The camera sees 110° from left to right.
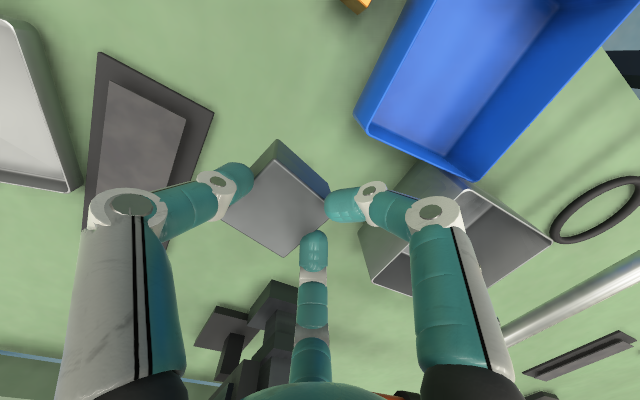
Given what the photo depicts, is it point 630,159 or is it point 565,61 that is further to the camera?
point 630,159

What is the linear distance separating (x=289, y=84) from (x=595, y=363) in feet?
5.057

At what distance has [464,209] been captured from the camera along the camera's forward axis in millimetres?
441

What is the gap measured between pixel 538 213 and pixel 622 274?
0.187 meters

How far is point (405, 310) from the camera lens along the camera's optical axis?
24.70 inches

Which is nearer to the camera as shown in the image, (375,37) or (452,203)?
(452,203)

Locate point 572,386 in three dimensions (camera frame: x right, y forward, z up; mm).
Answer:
(1174, 1051, -867)

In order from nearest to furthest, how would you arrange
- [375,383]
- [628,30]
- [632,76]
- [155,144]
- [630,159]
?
[155,144] → [632,76] → [630,159] → [375,383] → [628,30]

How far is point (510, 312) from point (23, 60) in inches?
43.24

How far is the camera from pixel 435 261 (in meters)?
0.063

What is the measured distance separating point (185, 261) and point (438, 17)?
0.593m

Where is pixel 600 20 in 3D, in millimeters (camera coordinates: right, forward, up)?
(288, 232, 184)

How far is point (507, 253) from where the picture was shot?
0.382 metres

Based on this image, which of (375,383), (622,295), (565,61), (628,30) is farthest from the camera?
(628,30)

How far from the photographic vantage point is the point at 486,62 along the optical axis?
1.003 feet

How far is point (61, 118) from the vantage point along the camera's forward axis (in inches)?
12.14

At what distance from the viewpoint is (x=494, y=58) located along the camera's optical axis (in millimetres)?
304

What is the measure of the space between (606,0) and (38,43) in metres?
0.625

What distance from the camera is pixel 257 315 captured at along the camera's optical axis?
1.715 ft

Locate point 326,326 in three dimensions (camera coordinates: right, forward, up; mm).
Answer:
(3, 121, -68)

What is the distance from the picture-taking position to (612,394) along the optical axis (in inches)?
45.34

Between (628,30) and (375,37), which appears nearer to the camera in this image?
(375,37)

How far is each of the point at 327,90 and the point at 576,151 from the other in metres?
0.444
